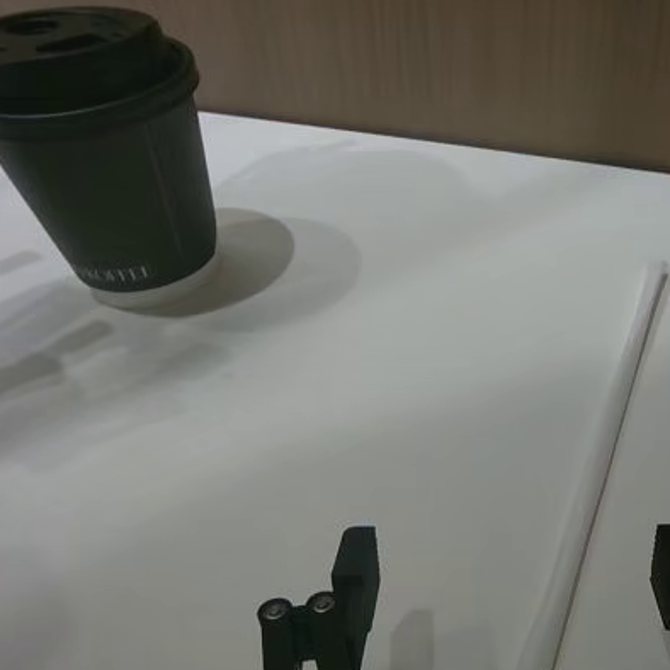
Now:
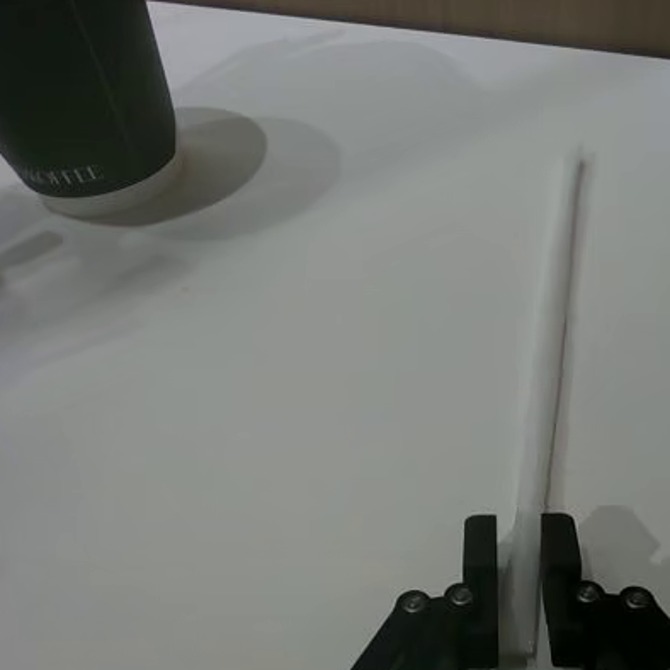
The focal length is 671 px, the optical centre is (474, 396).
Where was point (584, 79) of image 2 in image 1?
[573, 187]
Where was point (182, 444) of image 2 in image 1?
[231, 516]
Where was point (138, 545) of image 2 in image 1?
[196, 606]
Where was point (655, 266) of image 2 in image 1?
[642, 356]
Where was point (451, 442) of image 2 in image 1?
[471, 514]
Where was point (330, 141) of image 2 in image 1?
[351, 241]
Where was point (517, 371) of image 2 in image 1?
[526, 450]
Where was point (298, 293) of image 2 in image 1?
[328, 379]
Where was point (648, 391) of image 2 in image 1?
[641, 468]
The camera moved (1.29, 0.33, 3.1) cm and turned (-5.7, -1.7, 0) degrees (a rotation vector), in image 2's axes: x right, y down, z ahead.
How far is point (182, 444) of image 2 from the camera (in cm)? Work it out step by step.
In image 1: (231, 516)
Lens distortion: small
With the camera's turn undone = (231, 516) rotated by (5.7, 1.7, 0) degrees = (256, 447)
Shift in x = 256 - 182 = 74 px
Pixels from centre = 256 - 474 = -218 px
Depth = (focal length * move right - pixels from centre * move ahead) / shift = (671 * 1.29 - (-218) * 3.1) / 74 = (865.59 - (-675.8)) / 74 = 1541.39 / 74 = 20.8 cm
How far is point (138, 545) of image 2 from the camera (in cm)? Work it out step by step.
In image 1: (196, 606)
Lens distortion: small
With the camera's turn undone = (196, 606) rotated by (5.7, 1.7, 0) degrees = (226, 533)
Shift in x = 226 - 138 = 88 px
Pixels from centre = 226 - 474 = -248 px
Depth = (focal length * move right - pixels from centre * move ahead) / shift = (671 * 1.29 - (-248) * 3.1) / 88 = (865.59 - (-768.8)) / 88 = 1634.39 / 88 = 18.6 cm
